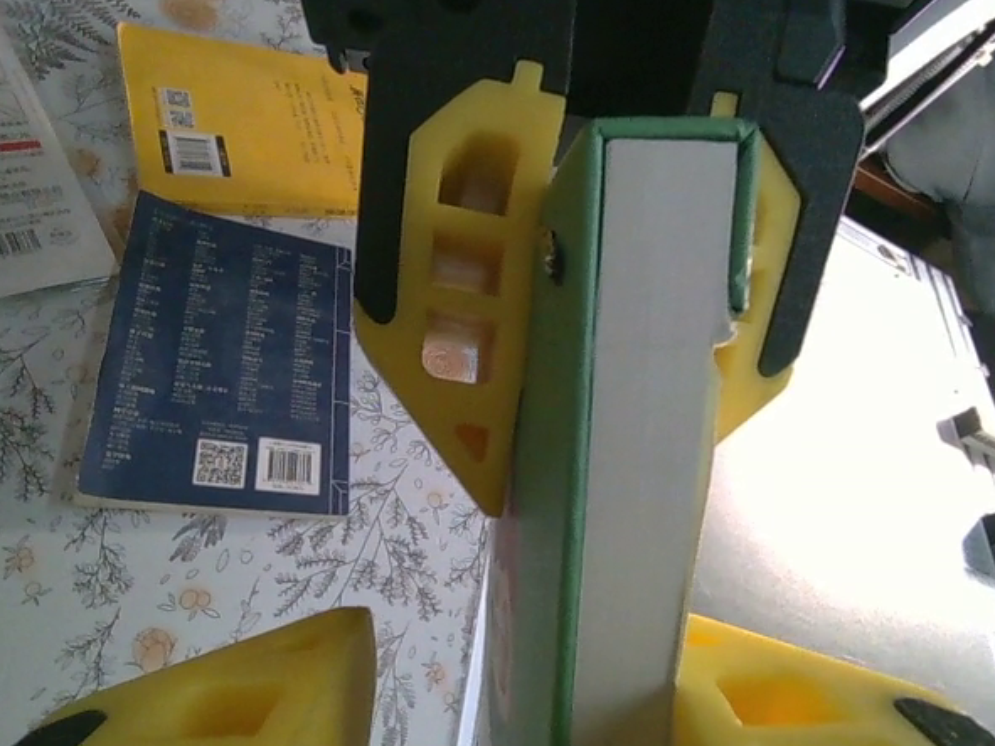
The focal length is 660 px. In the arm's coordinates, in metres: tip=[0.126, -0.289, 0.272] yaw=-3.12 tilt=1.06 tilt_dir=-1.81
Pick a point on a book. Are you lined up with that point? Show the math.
Book: pixel (647, 462)
Where the gripper would land, going straight down: (496, 635)
Gap right in the image ≈ -0.003 m
Gap up in the image ≈ 0.008 m
Image right, in the arm's axes = (cos(yaw), sin(yaw)) = (cos(-3.12), sin(-3.12)) = (-1.000, -0.022)
Image up, in the arm's axes = (-sin(yaw), cos(yaw)) = (0.022, -1.000)
Move = gap right × image right + gap up × image up = -0.003 × (-1.000, -0.022) + 0.008 × (0.022, -1.000) = (0.003, -0.008) m
Target = tip + move = (0.126, -0.289) + (0.003, -0.008) = (0.129, -0.297) m
Distance to move = √(0.003² + (-0.008)²) = 0.009 m
Lined up (within 0.02 m)? 0.009 < 0.02, so yes
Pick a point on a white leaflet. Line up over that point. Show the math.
White leaflet: pixel (7, 159)
Where the gripper would land, going straight down: (496, 635)
Gap right in the image ≈ -0.189 m
Gap up in the image ≈ 0.287 m
Image right, in the arm's axes = (cos(yaw), sin(yaw)) = (cos(-3.12), sin(-3.12)) = (-1.000, -0.022)
Image up, in the arm's axes = (-sin(yaw), cos(yaw)) = (0.022, -1.000)
Move = gap right × image right + gap up × image up = -0.189 × (-1.000, -0.022) + 0.287 × (0.022, -1.000) = (0.195, -0.283) m
Target = tip + move = (0.126, -0.289) + (0.195, -0.283) = (0.321, -0.572) m
Distance to move = √(0.195² + (-0.283)²) = 0.344 m
Lined up before the move (within 0.02 m)? 0.344 ≥ 0.02, so no
